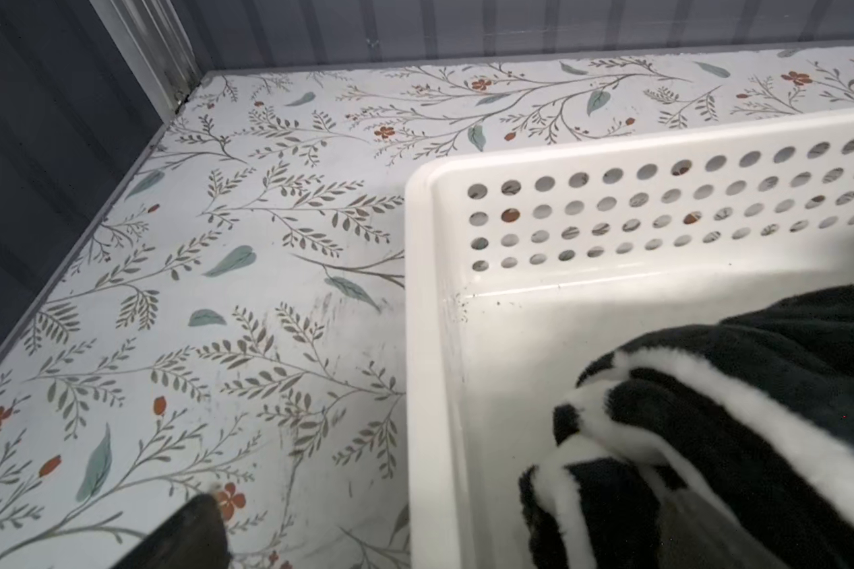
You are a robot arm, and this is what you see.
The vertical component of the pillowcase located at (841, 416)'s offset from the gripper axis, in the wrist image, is 0.6 in up.
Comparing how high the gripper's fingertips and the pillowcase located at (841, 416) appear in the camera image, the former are lower.
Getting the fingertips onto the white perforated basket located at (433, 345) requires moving 0.0 in left, 0.0 in up and 2.1 in forward.
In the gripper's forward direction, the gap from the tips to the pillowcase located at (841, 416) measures 0.4 in.
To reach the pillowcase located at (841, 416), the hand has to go right.
